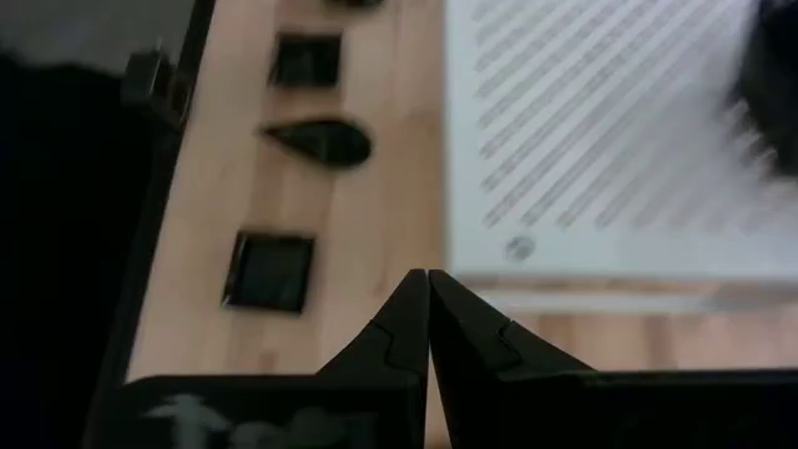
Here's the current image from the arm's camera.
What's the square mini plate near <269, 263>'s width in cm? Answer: That'd be about 5.9 cm.
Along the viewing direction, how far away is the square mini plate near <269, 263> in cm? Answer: The camera is 31.1 cm from the square mini plate near <269, 263>.
